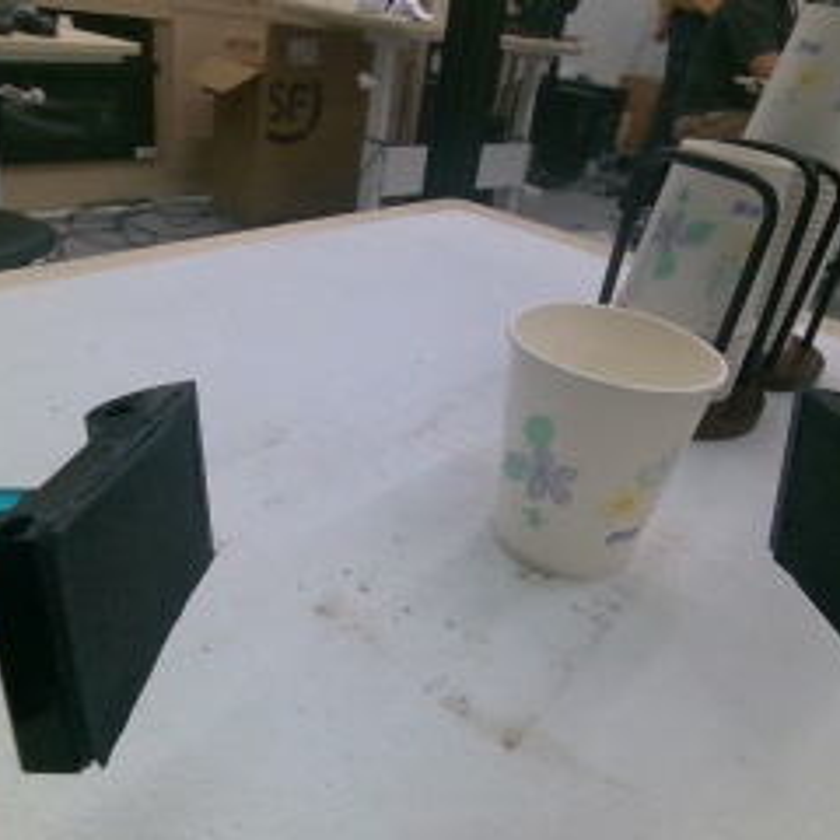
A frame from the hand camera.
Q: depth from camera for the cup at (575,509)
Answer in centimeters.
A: about 25.6 centimeters
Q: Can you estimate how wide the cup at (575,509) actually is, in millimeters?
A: about 57 millimeters
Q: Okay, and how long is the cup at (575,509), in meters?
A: about 0.098 meters
